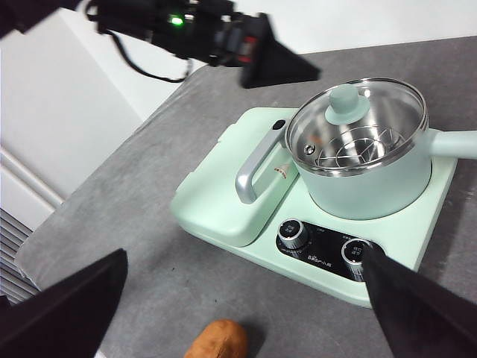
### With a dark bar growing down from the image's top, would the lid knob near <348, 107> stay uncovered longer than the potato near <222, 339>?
No

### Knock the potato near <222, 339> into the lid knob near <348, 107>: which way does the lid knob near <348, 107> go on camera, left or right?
Right

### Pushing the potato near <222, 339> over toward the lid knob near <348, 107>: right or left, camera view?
Right

